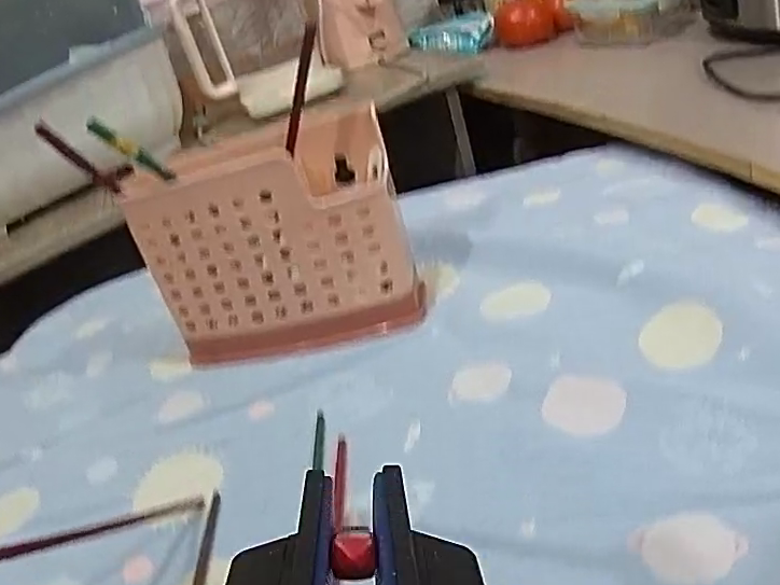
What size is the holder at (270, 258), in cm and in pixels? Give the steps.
Physical size ≈ 16.2 cm
Opposite edges: (242, 135), (301, 351)
Size in pixels = √((301 - 242)² + (351 - 135)²) = 224 px
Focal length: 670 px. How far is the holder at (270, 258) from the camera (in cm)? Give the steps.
Depth = focal length · physical size / size in pixels = 670 · 16.2 / 224 = 48.5 cm
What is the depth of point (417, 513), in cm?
32.2
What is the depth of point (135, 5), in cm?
84.6
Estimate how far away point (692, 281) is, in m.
0.395
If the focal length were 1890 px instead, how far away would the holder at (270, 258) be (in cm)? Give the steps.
Depth = focal length · physical size / size in pixels = 1890 · 16.2 / 224 = 136.7 cm
